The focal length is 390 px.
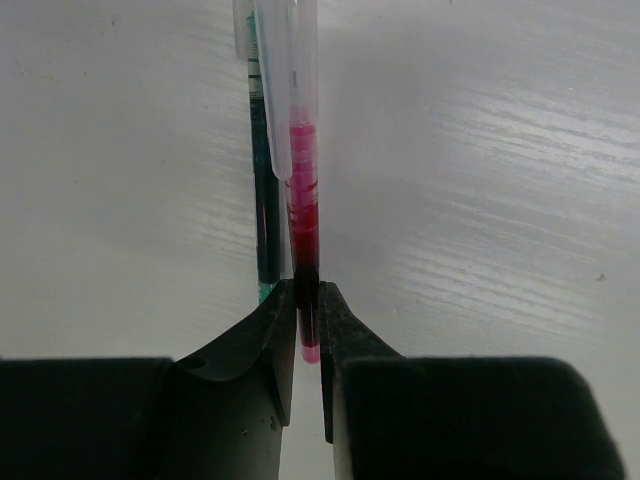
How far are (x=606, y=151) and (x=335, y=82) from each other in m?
0.104

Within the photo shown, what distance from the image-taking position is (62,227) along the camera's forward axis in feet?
0.553

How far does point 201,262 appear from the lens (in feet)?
0.559

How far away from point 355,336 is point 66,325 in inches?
6.47

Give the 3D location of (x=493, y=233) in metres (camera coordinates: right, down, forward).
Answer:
(0.069, -0.005, 0.158)

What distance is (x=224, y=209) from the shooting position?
0.161 m

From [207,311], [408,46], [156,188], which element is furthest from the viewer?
[207,311]

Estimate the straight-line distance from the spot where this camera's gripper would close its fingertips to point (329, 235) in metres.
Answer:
0.026

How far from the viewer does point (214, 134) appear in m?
0.150

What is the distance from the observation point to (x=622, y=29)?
13.0cm

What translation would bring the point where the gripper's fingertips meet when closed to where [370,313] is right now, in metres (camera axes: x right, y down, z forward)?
(0.027, 0.014, 0.025)

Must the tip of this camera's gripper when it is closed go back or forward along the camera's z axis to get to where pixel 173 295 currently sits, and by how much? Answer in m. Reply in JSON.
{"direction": "forward", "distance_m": 0.028}

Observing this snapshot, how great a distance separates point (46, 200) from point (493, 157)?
0.183 metres

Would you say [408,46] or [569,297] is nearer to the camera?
[408,46]

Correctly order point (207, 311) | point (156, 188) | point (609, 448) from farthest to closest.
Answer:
point (207, 311), point (156, 188), point (609, 448)

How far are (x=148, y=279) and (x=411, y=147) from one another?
0.415 feet

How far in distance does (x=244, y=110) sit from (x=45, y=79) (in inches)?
3.02

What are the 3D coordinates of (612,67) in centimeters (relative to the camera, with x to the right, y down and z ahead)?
(10.0, -6.2, 13.4)

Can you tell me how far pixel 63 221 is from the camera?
16.7 centimetres

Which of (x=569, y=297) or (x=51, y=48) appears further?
(x=569, y=297)

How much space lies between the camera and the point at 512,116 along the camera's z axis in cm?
14.2

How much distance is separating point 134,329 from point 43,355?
2.11 inches

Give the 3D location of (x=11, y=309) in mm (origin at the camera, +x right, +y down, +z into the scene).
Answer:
(-150, 31, 186)

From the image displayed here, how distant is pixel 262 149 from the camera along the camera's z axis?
0.145 meters

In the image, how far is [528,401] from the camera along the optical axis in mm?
31

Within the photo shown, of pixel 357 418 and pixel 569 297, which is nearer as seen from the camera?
pixel 357 418

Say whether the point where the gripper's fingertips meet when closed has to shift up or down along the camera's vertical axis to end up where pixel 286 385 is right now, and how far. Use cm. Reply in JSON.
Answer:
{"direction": "down", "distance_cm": 2.4}
